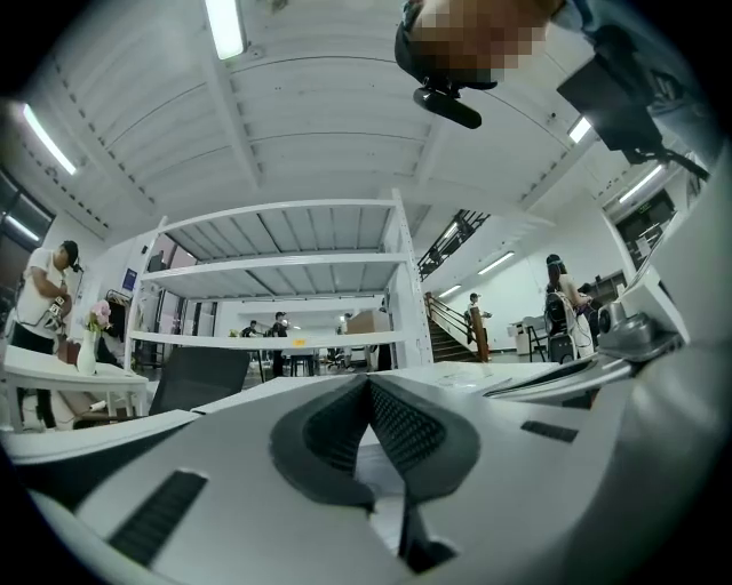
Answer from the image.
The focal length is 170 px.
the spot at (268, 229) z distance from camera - 116.1cm
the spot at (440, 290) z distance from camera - 537.9cm
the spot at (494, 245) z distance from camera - 338.2cm
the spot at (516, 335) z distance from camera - 278.1cm
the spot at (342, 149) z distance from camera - 151.1cm
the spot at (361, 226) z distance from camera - 127.4cm
